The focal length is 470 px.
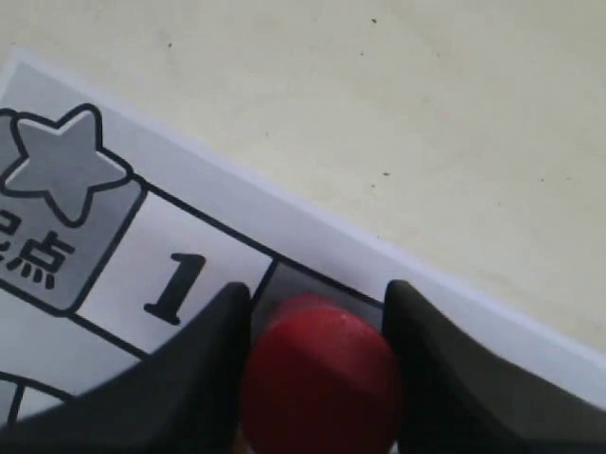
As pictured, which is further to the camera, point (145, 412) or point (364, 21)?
point (364, 21)

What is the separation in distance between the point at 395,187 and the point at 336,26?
0.061m

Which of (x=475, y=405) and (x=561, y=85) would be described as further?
(x=561, y=85)

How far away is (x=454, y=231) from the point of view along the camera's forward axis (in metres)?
0.159

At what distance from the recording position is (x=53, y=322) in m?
0.145

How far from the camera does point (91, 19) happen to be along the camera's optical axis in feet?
0.514

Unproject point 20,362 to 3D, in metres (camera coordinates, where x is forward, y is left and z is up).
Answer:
(0.143, 0.085, -0.047)

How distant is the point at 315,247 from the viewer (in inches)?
6.09

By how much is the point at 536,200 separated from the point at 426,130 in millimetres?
45

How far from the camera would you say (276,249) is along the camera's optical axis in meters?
0.153

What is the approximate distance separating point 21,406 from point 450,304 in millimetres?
137

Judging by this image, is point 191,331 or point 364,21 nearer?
point 191,331

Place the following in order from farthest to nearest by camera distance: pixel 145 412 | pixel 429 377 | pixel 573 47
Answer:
pixel 573 47 > pixel 429 377 > pixel 145 412

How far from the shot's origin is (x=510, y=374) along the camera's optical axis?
0.244 feet

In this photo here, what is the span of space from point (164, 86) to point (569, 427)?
143 millimetres

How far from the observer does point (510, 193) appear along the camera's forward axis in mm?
163

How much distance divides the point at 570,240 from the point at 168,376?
0.479 ft

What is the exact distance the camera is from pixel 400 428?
0.313 ft

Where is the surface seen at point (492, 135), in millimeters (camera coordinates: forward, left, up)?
(165, -67, 25)

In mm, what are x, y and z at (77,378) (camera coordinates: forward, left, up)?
(144, 68, -52)

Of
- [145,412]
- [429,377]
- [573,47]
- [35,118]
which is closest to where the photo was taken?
[145,412]

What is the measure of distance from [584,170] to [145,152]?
15.2 centimetres

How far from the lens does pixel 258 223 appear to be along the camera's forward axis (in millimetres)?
154
